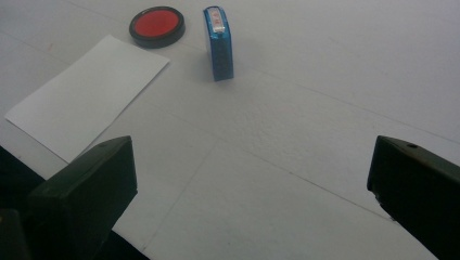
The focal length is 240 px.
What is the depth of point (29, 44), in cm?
30.5
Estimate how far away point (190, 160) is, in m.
0.205
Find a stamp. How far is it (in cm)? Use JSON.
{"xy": [218, 43], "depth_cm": 21.3}
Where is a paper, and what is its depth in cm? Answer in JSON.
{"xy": [89, 94], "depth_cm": 25.1}
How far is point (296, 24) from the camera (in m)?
0.292
